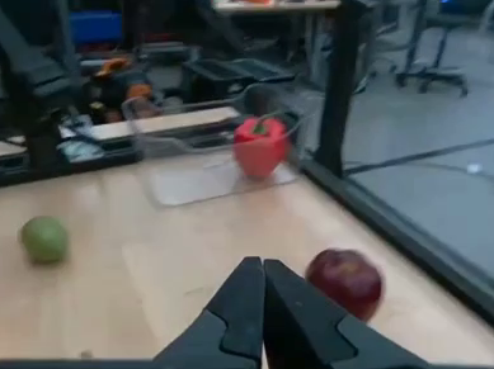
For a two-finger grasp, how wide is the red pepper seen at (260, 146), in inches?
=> 3.1 in.
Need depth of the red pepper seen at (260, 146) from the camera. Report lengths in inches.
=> 23.0 in.
